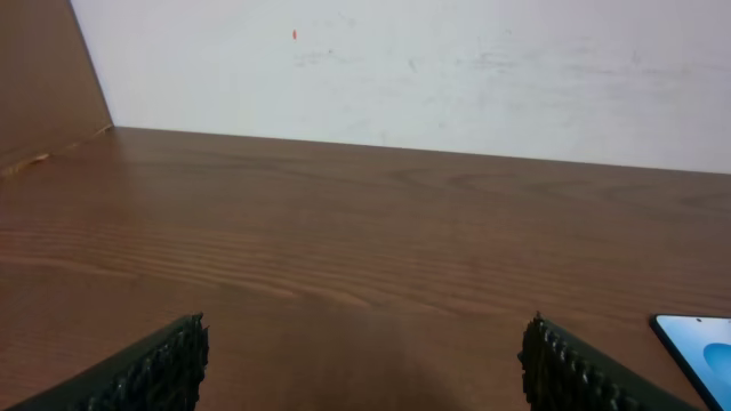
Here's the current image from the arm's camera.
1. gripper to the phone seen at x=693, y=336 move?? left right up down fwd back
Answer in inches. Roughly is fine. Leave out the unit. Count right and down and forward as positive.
[10, 6, 6]
